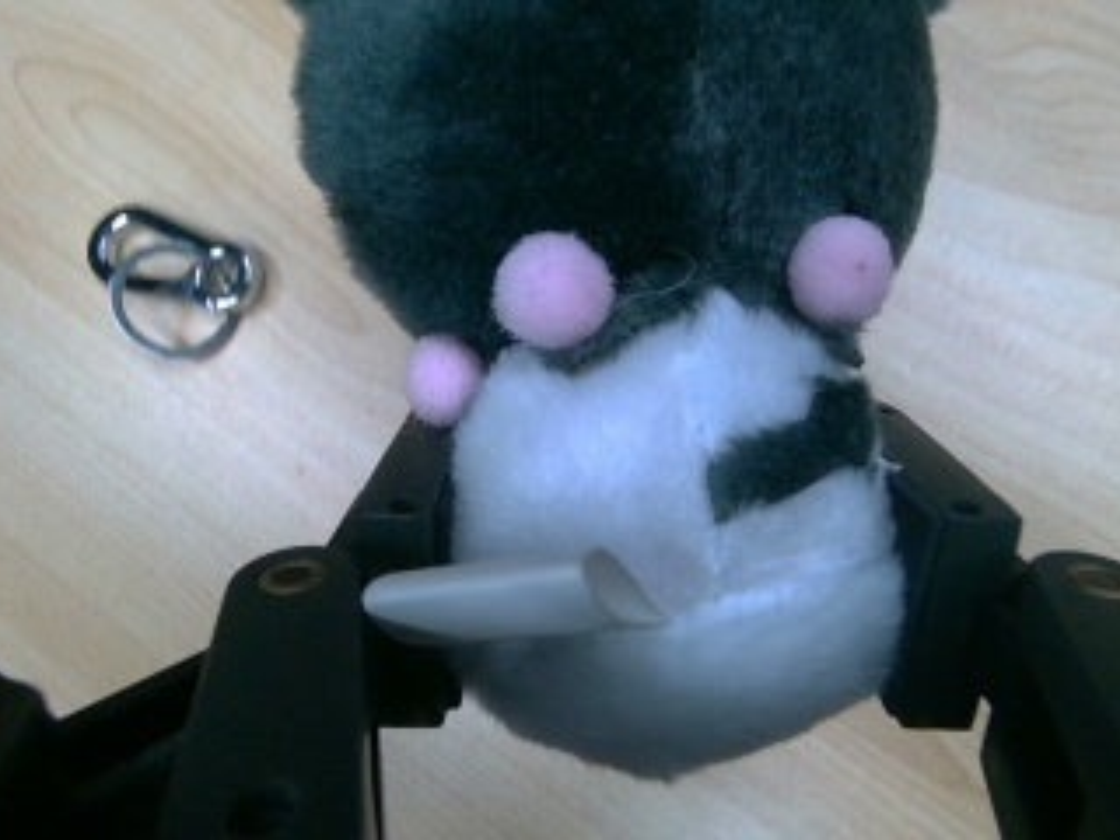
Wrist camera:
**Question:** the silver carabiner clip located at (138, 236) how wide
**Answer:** 0.045 m

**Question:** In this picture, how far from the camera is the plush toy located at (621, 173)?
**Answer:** 0.072 m

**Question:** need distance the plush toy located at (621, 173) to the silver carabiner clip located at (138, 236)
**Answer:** 0.184 m

